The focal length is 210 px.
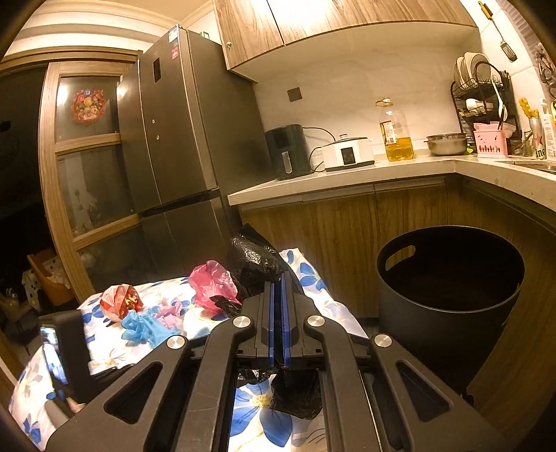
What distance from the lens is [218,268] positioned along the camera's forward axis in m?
0.35

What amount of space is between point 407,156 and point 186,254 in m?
1.27

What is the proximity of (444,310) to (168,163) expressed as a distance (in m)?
1.11

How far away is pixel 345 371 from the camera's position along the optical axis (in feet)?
0.17

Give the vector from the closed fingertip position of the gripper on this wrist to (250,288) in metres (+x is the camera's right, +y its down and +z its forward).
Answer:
(-0.016, -0.001, -0.009)

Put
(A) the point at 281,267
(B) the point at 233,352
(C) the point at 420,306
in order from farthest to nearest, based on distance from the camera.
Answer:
(C) the point at 420,306 > (A) the point at 281,267 > (B) the point at 233,352

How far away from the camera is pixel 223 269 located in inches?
14.13

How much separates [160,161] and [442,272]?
117.4cm

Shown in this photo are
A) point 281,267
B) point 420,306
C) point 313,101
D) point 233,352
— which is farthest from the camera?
point 313,101

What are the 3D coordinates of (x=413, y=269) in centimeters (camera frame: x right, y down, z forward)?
(24.1, 7.4, 31.8)

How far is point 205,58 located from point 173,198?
789 millimetres

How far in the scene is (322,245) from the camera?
898 mm

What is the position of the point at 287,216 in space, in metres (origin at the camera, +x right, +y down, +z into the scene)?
(0.048, -0.049, 0.918)

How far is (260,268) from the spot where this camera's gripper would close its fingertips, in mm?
22

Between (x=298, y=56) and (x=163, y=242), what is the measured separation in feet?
4.51

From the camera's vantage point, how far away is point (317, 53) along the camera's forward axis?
3.116 ft

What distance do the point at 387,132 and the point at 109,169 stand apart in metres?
1.73

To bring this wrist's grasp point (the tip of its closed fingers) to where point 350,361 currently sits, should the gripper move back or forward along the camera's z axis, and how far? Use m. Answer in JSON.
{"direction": "back", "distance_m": 0.073}

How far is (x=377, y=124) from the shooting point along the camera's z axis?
1.09 meters

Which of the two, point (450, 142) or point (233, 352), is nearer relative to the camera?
point (233, 352)

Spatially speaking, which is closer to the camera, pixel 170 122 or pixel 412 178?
pixel 412 178

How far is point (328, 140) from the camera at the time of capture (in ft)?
4.06

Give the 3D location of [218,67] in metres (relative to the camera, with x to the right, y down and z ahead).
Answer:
(-0.331, -0.916, 0.945)

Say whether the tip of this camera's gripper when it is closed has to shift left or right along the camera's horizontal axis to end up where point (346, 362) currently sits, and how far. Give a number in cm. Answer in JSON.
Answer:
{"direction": "right", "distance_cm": 2.1}

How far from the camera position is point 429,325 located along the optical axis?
0.15m

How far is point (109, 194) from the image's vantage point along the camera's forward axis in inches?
44.05

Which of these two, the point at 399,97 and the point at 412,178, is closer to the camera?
the point at 412,178
